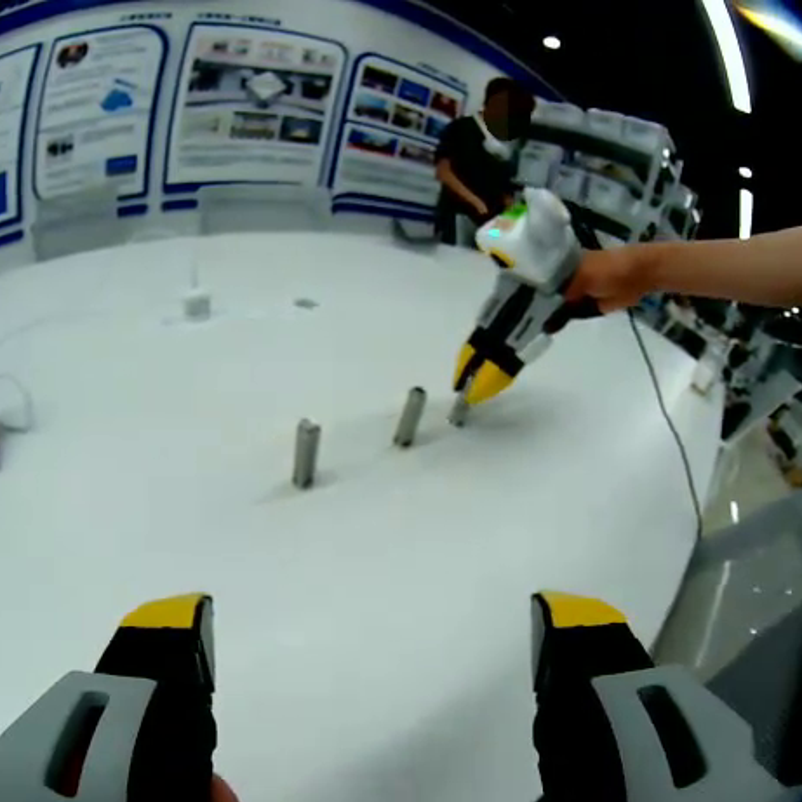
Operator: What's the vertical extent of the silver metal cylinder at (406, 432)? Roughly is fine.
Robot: Roughly 53mm
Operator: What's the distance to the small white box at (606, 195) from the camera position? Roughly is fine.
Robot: Roughly 1681mm
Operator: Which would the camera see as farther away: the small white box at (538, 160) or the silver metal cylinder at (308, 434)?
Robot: The small white box
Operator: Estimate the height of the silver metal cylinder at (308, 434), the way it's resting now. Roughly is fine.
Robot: Roughly 55mm
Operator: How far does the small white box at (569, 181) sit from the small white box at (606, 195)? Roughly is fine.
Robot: Roughly 311mm
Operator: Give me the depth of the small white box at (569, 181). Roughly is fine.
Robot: Roughly 1868mm
